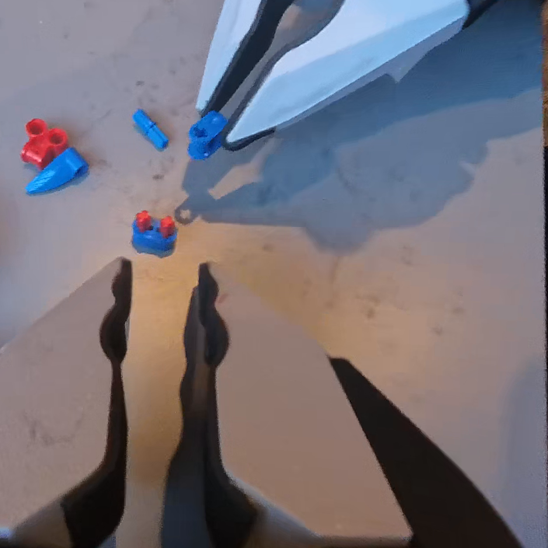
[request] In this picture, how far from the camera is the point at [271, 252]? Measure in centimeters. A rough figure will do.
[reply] Roughly 17 centimeters from the viewpoint.
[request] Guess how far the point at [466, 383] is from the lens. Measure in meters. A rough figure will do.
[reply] It's about 0.18 meters away.
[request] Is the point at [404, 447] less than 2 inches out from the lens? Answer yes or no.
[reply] No.
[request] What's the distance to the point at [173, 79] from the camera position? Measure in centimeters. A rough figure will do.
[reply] It's 19 centimeters away.
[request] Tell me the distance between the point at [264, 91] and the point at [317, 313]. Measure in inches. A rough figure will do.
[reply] Looks like 3 inches.
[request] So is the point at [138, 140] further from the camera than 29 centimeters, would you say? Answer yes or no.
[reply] No.
